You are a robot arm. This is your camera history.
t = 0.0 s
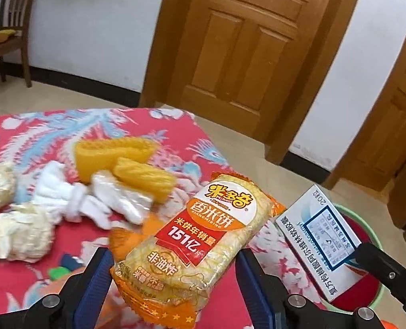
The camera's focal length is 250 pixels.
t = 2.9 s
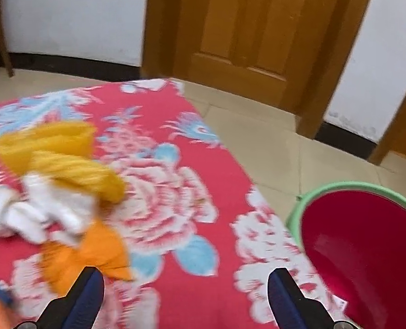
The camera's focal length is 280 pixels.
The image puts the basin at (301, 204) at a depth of 0.33m.
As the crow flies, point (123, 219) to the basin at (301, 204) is 0.21m.
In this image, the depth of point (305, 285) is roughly 0.22m.
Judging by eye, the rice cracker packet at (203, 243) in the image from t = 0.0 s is 0.11m from the camera.
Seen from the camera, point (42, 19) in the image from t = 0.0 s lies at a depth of 1.27m.
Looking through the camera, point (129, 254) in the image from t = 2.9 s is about 0.21m away.
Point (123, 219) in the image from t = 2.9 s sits 0.24m from the camera.
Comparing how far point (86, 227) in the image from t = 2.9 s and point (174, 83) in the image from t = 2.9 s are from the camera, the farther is point (174, 83) in the image from t = 2.9 s.
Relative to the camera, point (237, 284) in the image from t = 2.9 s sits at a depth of 0.21m.
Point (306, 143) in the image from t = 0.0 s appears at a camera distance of 1.46m.
